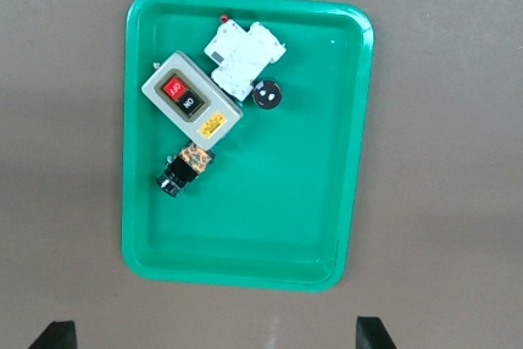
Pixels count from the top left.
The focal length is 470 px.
### you're the gripper. is the green tray located at (318,204) less than 30 cm from your fingertips? Answer yes or no.
no

